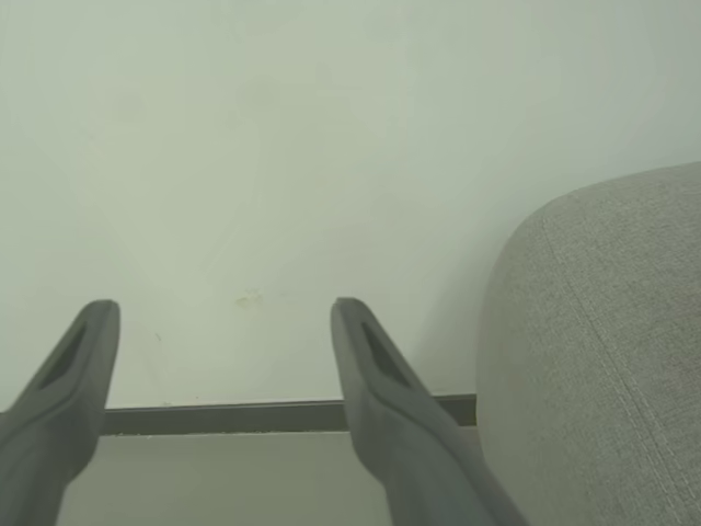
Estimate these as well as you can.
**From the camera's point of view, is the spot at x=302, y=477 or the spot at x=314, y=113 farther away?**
spot at x=302, y=477

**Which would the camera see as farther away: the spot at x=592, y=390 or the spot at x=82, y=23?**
spot at x=82, y=23

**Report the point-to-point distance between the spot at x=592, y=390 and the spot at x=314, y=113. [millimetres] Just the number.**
308

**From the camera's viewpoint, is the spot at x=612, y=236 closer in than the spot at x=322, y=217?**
Yes.

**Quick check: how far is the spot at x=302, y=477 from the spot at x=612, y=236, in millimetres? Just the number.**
433

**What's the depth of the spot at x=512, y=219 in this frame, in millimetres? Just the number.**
522

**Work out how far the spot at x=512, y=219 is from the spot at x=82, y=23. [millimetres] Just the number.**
415

